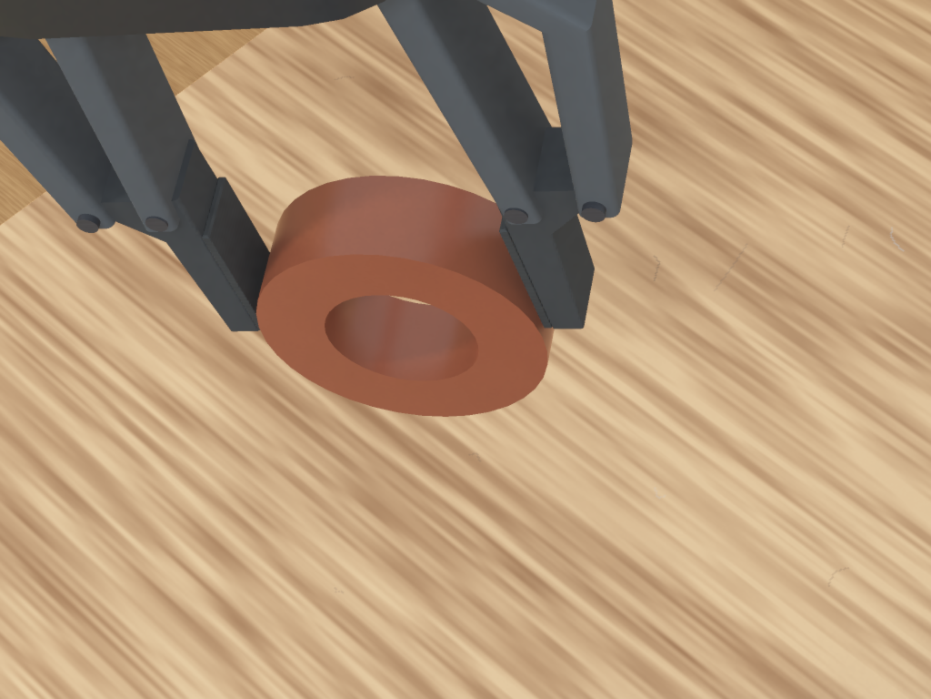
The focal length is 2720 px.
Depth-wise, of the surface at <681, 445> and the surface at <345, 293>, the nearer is the surface at <345, 293>.
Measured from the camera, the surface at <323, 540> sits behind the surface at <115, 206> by two hundred eighty-two millimetres.
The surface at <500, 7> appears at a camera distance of four hundred fifty-seven millimetres.
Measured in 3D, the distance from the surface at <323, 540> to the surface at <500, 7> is three hundred eighty millimetres.
